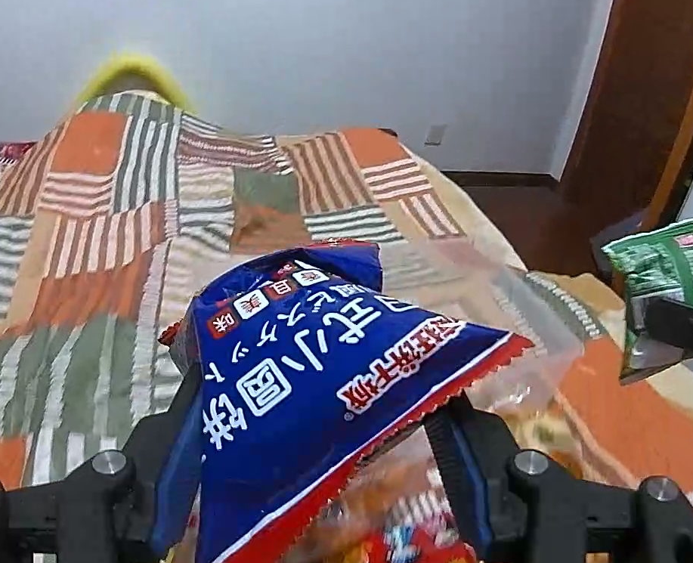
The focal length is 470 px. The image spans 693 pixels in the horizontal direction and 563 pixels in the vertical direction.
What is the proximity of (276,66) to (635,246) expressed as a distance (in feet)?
5.204

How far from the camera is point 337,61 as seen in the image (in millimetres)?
1595

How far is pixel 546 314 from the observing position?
1.397ft

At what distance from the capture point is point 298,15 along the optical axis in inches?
56.24

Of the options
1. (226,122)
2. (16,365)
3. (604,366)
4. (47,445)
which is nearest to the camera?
(47,445)

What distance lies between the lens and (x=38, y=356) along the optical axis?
1.065ft

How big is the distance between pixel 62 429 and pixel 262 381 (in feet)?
0.877

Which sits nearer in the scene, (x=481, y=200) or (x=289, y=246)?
(x=289, y=246)

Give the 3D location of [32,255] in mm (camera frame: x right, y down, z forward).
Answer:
(-404, -29, 503)

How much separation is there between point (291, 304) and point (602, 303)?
48.0 centimetres

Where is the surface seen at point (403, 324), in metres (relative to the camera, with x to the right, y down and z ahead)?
(0.013, 0.009, 0.101)

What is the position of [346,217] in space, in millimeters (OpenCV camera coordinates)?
(0, -96, 692)

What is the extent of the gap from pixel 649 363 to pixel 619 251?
0.052 metres

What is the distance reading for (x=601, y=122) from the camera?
1968mm

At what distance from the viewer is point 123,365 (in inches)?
13.41

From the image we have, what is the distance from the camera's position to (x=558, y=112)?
2.150 m

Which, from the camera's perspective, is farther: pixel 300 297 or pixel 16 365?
pixel 16 365

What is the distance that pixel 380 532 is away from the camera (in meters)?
0.230

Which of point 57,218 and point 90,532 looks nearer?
point 90,532

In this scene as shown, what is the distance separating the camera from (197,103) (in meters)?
1.496

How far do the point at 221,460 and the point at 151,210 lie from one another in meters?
0.572

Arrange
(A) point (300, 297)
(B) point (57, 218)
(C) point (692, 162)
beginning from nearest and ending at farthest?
(A) point (300, 297)
(B) point (57, 218)
(C) point (692, 162)

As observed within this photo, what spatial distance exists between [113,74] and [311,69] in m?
0.713
